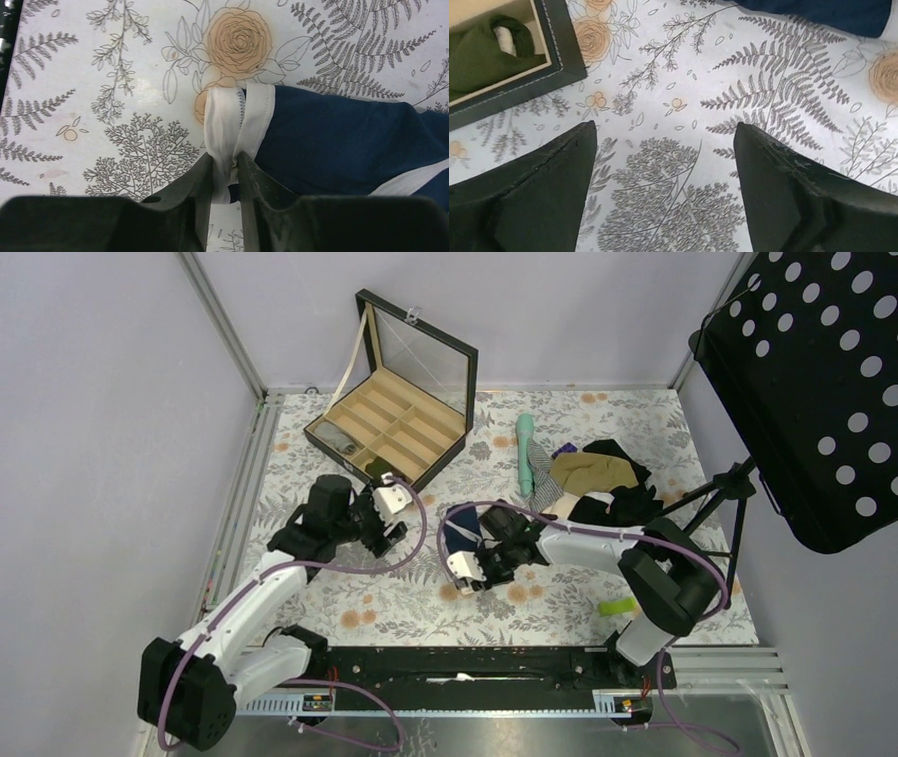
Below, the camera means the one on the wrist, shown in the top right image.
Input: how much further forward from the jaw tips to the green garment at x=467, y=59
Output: That'd be 9.8 cm.
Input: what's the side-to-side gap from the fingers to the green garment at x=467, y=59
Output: Estimate: 14.2 cm to the left.
